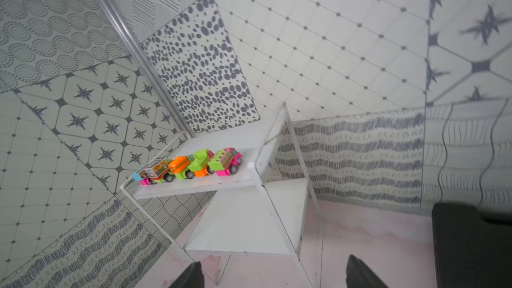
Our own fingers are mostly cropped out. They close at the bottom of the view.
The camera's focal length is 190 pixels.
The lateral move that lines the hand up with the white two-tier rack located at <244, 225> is seven centimetres left.
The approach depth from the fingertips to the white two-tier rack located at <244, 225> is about twenty-eight centimetres.
